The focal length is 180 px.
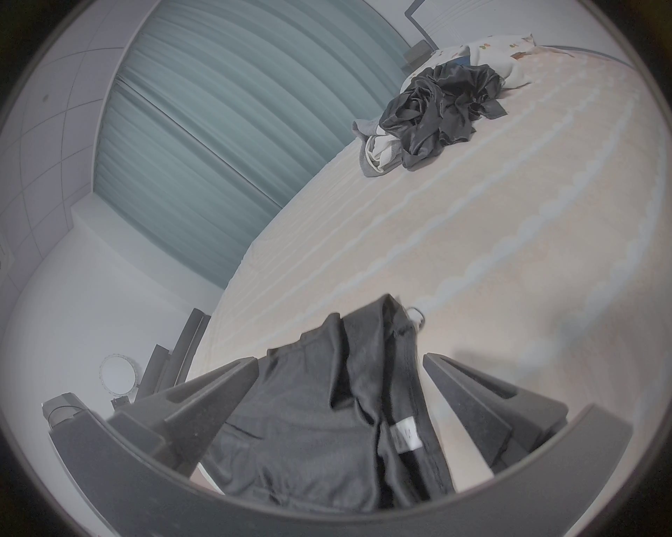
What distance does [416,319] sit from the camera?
0.458 feet

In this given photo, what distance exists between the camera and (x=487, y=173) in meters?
0.154

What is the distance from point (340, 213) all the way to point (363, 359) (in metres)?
0.320

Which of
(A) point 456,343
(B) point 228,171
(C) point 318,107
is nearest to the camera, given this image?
(A) point 456,343

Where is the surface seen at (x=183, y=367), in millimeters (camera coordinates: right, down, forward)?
(-1709, 1112, 1492)

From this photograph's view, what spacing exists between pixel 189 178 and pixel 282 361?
6.661 ft

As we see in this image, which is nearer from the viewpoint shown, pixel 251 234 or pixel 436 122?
pixel 436 122

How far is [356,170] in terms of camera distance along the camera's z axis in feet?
1.654

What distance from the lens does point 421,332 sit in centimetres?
13.0

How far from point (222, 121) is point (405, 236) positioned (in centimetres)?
175.0

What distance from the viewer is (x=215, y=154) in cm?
123.4

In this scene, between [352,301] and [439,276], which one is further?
[352,301]

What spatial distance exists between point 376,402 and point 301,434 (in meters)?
0.089

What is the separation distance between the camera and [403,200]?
0.244 metres

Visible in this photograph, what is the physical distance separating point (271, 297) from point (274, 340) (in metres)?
0.137

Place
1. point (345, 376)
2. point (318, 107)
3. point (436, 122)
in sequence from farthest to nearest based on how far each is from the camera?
point (318, 107) > point (436, 122) > point (345, 376)

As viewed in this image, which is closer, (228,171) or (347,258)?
(347,258)

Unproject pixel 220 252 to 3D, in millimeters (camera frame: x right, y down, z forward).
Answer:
(-1400, -197, 1971)

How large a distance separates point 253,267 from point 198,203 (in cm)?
144.6

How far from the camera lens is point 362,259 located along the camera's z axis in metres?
0.238

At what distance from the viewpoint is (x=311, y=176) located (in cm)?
143.7

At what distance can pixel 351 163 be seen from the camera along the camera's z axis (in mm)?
609

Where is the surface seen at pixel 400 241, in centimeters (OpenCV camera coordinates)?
(7.6, -3.2, 20.4)
